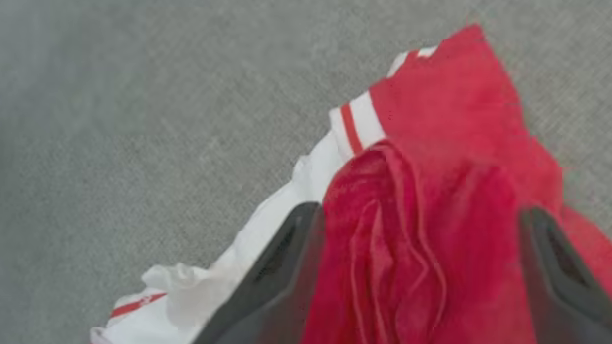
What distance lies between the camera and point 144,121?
0.244 m

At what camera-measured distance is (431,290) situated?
0.427ft

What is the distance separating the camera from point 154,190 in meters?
0.228

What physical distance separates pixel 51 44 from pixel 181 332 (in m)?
0.203

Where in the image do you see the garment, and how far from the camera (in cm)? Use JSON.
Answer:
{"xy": [463, 105], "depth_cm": 14.9}

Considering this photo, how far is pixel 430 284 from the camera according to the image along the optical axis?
13.0 centimetres

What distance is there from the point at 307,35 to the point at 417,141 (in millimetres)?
89

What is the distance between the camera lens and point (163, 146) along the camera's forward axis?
0.233 metres

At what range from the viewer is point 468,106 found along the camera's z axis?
149 millimetres

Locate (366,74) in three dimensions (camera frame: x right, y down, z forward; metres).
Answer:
(0.024, -0.038, 0.193)

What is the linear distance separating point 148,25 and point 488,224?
204 millimetres

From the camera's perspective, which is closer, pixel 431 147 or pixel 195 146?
pixel 431 147

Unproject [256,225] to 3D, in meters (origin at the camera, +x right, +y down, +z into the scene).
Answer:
(-0.017, 0.019, 0.182)

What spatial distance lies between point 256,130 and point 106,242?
3.39 inches

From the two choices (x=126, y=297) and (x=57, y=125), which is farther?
(x=57, y=125)

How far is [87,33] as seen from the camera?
11.28 inches

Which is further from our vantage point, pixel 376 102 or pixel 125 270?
pixel 125 270

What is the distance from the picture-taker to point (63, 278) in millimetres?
245
